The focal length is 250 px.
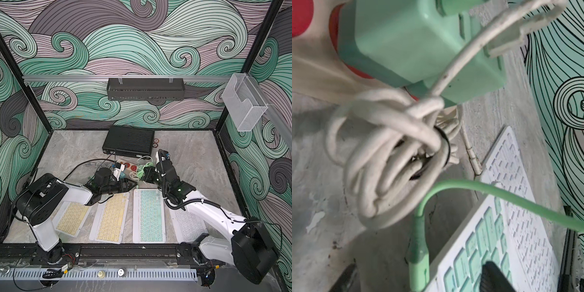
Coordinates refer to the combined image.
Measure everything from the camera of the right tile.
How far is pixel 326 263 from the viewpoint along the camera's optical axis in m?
0.123

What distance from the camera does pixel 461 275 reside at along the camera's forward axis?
15.1 cm

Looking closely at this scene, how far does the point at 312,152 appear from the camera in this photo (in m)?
0.124

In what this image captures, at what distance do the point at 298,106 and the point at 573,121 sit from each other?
619mm

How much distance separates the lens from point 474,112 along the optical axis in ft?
0.965

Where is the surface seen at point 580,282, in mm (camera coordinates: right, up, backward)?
(275, -246, -533)

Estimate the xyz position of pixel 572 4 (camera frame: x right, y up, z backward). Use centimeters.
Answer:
(28.5, 28.6, -54.1)

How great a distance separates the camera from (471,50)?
0.246ft

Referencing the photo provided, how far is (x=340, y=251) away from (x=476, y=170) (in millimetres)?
164

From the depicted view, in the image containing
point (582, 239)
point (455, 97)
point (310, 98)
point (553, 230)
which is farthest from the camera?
point (582, 239)

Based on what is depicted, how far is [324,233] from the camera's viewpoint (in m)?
0.124

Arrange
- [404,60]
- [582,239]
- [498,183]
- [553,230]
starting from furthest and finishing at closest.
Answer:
[582,239] → [553,230] → [498,183] → [404,60]

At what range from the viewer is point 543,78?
0.607 meters

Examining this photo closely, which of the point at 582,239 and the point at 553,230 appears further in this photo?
the point at 582,239

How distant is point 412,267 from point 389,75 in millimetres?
82

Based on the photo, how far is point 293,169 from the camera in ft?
0.378

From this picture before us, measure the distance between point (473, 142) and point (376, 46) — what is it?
0.198m

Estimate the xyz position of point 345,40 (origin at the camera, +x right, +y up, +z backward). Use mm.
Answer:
(-38, 41, -98)

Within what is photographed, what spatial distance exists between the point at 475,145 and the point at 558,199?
367 millimetres

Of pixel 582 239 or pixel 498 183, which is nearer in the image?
pixel 498 183

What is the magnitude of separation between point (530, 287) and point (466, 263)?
0.211 meters

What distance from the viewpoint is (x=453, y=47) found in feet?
0.322

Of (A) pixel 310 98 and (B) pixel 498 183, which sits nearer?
(A) pixel 310 98
